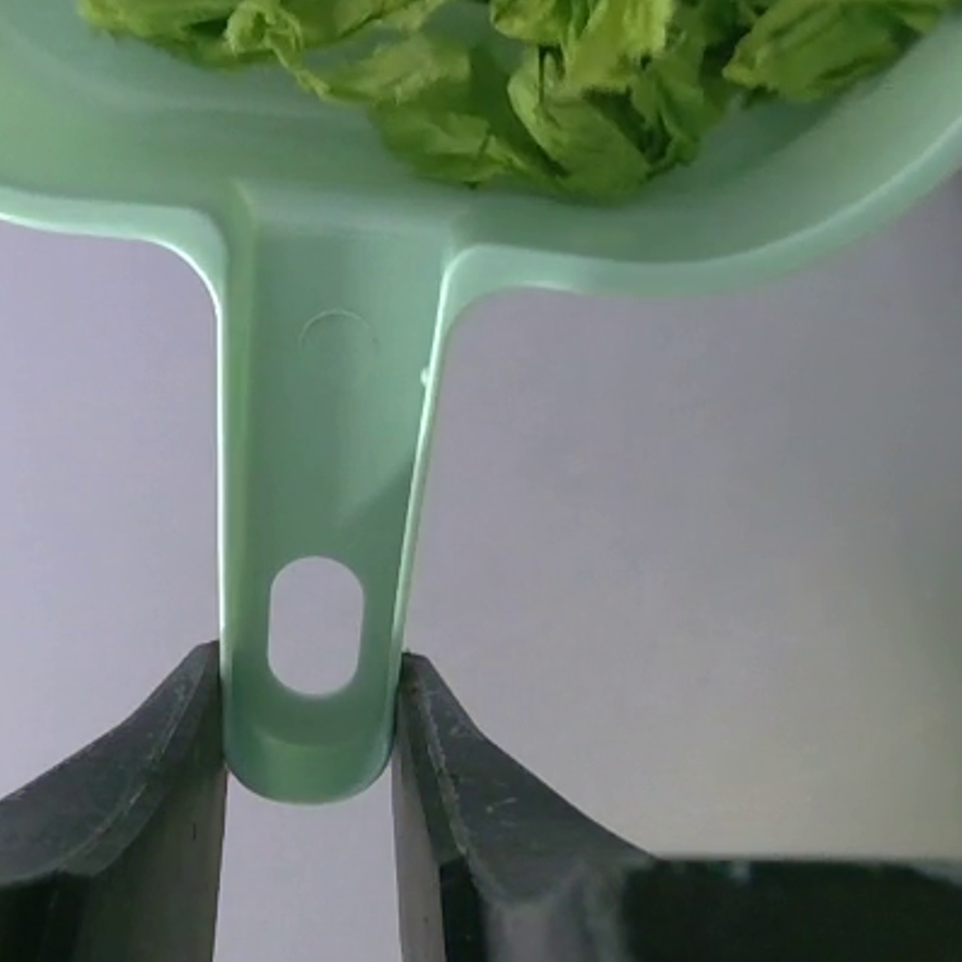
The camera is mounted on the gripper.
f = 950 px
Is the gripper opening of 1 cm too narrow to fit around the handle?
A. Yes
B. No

A

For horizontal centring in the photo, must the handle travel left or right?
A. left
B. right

B

